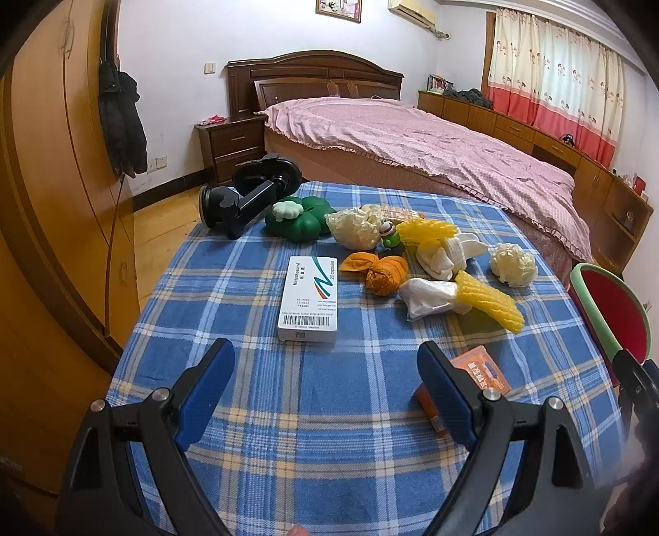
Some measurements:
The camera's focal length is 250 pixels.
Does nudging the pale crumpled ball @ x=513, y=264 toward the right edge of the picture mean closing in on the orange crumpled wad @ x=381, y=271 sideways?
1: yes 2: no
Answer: 2
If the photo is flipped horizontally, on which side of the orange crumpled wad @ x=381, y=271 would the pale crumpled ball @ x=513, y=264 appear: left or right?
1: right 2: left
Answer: 2
